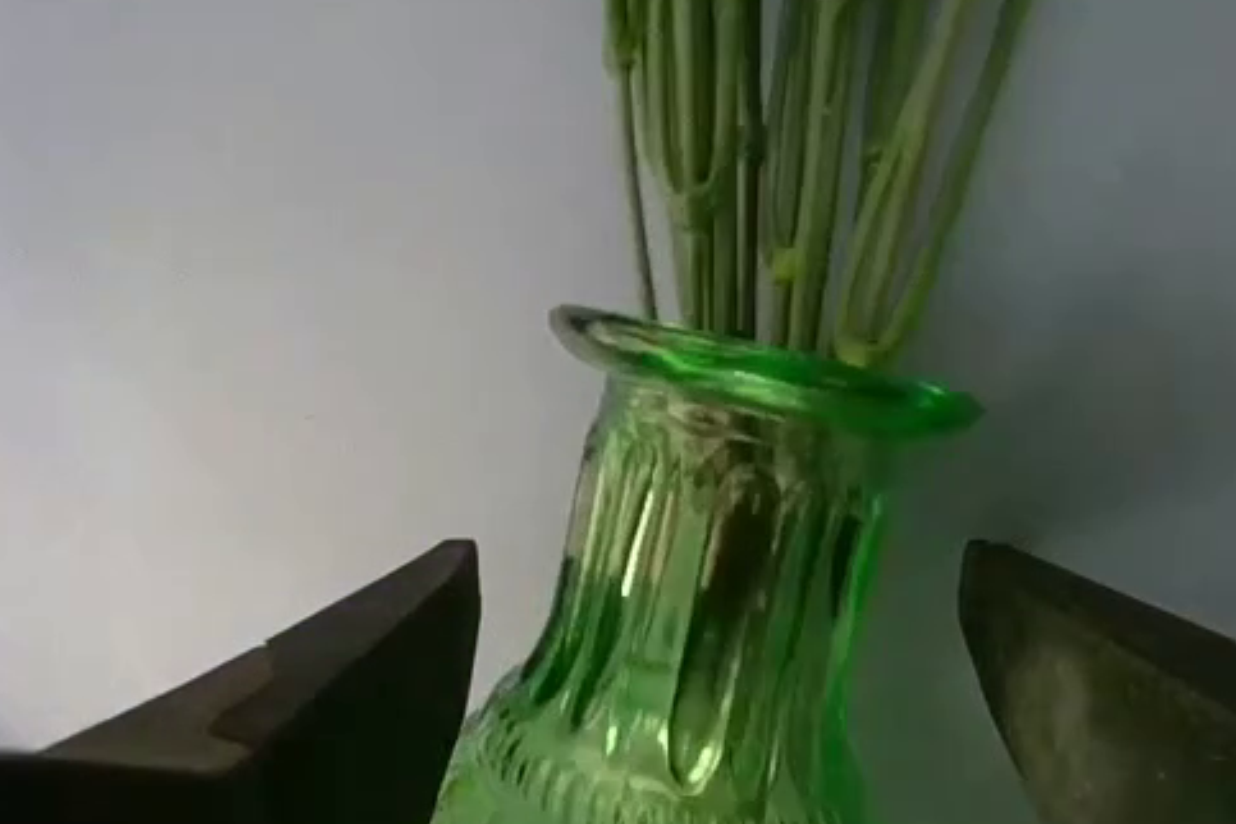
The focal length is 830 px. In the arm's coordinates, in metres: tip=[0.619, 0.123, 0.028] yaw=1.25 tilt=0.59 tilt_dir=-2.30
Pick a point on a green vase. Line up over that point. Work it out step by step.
Green vase: pixel (656, 766)
Going straight down, the gripper lands at: (726, 575)
Gap right in the picture ≈ 0.005 m (measured in the arm's xy plane; from this camera angle, the point appears left of the landing spot)
Gap up in the picture ≈ -0.012 m
Picture right, in the arm's axes = (cos(yaw), sin(yaw)) = (cos(1.25), sin(1.25)) = (0.315, 0.949)
Picture up, in the arm's axes = (-sin(yaw), cos(yaw)) = (-0.949, 0.315)
Move = gap right × picture right + gap up × picture up = 0.005 × (0.315, 0.949) + (-0.012) × (-0.949, 0.315) = (0.013, 0.001) m
Goal = tip + move = (0.619, 0.123) + (0.013, 0.001) = (0.632, 0.124) m
Length of the move = √(0.013² + 0.001²) = 0.013 m
Lined up to begin with (within 0.02 m)? 0.013 < 0.02, so yes
